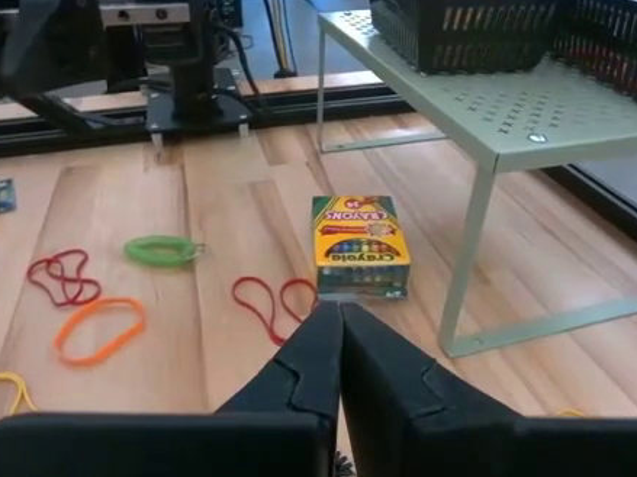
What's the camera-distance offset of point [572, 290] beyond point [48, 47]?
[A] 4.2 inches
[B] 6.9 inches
[B]

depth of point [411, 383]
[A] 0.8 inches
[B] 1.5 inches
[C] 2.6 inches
[C]

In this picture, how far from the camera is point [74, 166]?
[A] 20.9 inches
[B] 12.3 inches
[A]

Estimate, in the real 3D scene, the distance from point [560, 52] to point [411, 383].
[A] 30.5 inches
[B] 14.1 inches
[B]

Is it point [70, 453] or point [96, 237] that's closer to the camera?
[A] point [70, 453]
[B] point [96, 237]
[A]

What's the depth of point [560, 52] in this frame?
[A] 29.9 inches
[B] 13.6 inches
[B]

